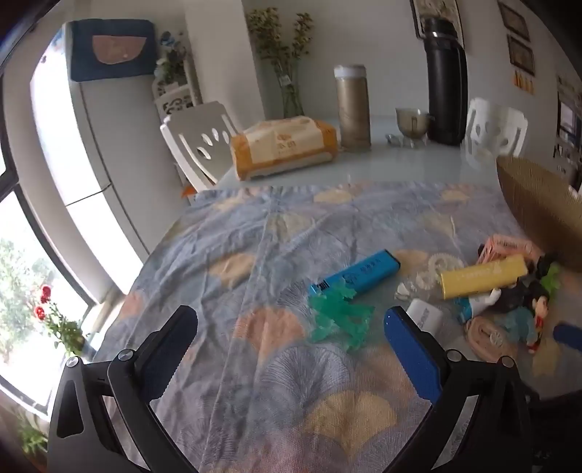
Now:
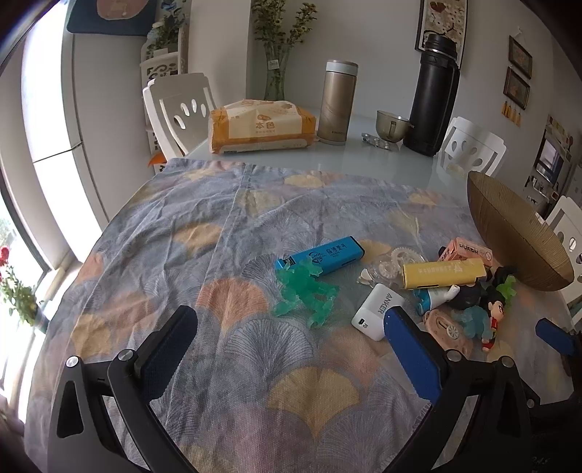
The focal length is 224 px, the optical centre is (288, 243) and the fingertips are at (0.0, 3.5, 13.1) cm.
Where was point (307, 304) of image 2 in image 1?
[342, 328]
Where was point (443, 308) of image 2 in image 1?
[485, 314]
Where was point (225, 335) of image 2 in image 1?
[262, 364]
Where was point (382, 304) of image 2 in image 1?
[420, 320]
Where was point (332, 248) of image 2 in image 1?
[366, 265]
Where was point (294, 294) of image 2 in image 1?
[329, 319]
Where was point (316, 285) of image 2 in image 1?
[350, 308]
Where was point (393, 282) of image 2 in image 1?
[431, 293]
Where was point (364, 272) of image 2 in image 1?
[400, 287]
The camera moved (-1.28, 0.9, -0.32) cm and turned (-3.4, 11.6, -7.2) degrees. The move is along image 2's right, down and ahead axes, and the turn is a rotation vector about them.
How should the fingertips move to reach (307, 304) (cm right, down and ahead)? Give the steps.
Match in image 1: (342, 328)
Lens distortion: too large to triangulate
Depth ≈ 15.2 cm
Right of the camera ≈ 1.3 cm
Down from the camera ≈ 4.3 cm
Offset = (right, down, depth) - fingertips = (1.3, 4.3, 15.2) - (0.0, 3.5, 13.1) = (1.3, 0.8, 2.1) cm
Between the fingers? no
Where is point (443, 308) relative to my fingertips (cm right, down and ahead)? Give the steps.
Match in image 1: (485, 314)
Lens distortion: too large to triangulate
Depth ≈ 15.7 cm
Right of the camera ≈ 13.7 cm
Down from the camera ≈ 5.8 cm
Offset = (right, down, depth) - fingertips = (13.7, 5.8, 15.7) - (0.0, 3.5, 13.1) = (13.7, 2.3, 2.6) cm
Between the fingers? no
